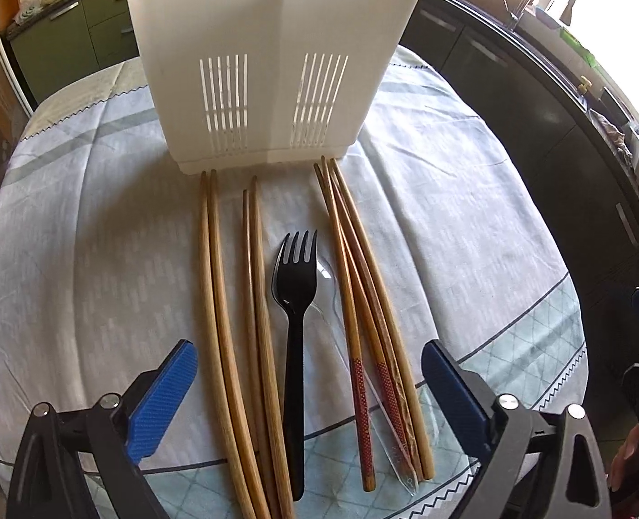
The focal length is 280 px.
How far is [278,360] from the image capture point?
0.488ft

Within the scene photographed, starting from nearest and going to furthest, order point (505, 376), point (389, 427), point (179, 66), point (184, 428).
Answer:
point (179, 66)
point (184, 428)
point (389, 427)
point (505, 376)

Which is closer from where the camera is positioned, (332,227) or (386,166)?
(332,227)

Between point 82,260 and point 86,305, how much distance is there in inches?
1.34

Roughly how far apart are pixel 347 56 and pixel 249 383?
18.6 cm

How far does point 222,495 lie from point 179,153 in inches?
8.49

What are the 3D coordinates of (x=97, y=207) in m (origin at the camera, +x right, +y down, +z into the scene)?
(-0.166, -0.040, 0.160)

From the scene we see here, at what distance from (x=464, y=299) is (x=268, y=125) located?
18.2 cm

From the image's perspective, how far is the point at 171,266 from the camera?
0.515 feet

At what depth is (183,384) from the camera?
0.093 m

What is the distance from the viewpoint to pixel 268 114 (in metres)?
0.150

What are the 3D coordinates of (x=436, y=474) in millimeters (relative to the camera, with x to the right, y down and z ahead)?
(81, 144, 136)

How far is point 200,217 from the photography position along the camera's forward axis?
0.169 metres

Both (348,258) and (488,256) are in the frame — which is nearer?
(348,258)

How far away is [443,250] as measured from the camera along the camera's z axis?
19.9cm

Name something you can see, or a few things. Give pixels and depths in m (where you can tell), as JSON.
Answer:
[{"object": "clear plastic spoon", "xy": [334, 296]}, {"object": "black fork", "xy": [295, 333], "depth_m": 0.152}, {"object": "tablecloth", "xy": [83, 251], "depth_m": 0.146}, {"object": "white holder", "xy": [265, 60], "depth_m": 0.113}]

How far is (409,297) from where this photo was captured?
180mm

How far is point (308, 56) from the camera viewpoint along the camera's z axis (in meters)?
0.116
